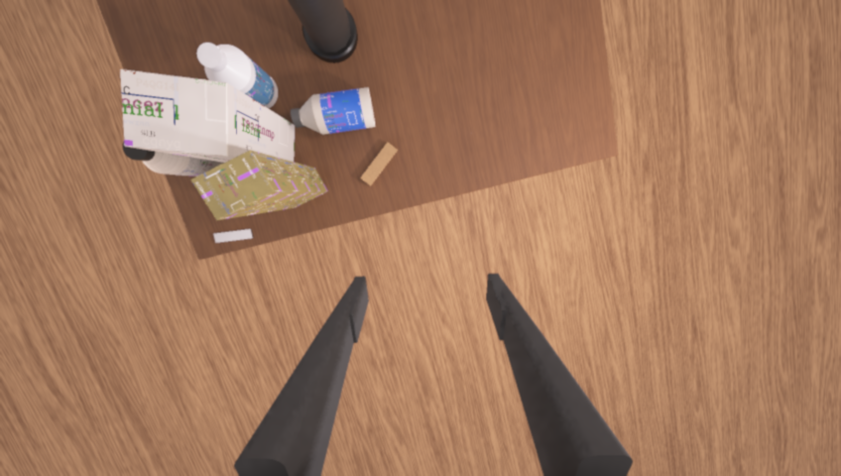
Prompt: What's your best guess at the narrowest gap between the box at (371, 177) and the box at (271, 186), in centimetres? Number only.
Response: 7

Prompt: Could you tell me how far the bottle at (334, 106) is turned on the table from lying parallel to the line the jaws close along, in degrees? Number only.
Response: 7

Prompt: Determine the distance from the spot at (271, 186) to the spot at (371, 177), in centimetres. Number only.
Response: 24

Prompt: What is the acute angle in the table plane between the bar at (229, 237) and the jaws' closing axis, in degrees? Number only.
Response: 5

